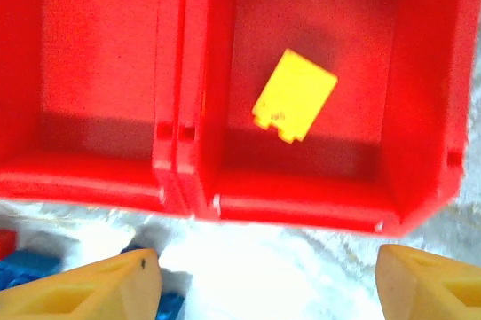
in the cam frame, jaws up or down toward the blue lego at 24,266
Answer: Down.
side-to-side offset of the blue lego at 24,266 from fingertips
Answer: Left 155 mm.
